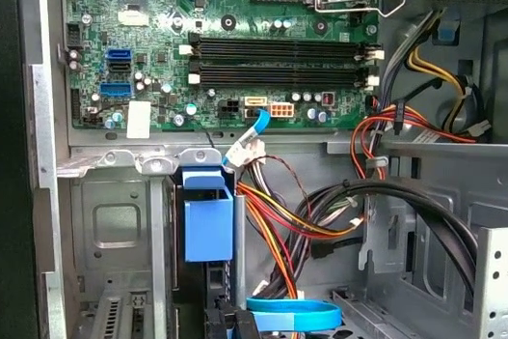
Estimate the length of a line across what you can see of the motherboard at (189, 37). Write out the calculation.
Physical span ≈ 24.0 cm
Edges: (66, 37), (376, 37)
Span in pixels = 376 − 66 = 310 px
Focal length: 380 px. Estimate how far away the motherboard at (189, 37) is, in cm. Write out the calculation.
Depth = focal length × physical span / span in pixels = 380 × 24.0 / 310 = 29.4 cm
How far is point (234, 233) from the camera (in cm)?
17.2
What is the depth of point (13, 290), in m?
0.136
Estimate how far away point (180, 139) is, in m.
0.301
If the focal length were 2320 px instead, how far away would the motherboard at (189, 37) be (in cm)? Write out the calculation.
Depth = focal length × physical span / span in pixels = 2320 × 24.0 / 310 = 179.6 cm
